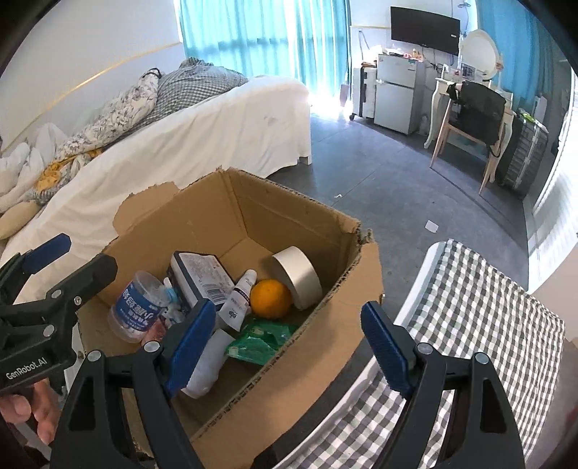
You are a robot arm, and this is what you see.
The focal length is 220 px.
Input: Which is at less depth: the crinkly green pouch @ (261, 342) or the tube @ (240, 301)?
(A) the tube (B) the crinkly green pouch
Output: (B) the crinkly green pouch
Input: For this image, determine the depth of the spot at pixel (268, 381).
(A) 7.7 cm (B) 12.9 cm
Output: (B) 12.9 cm
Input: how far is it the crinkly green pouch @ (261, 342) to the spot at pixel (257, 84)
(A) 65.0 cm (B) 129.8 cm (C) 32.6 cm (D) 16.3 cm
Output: (B) 129.8 cm
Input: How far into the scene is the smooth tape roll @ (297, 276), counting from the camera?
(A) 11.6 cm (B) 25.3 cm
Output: (B) 25.3 cm
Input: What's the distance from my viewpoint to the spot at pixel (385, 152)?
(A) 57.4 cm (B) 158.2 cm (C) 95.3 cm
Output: (B) 158.2 cm
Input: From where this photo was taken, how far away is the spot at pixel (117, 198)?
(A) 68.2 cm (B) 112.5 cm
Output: (A) 68.2 cm
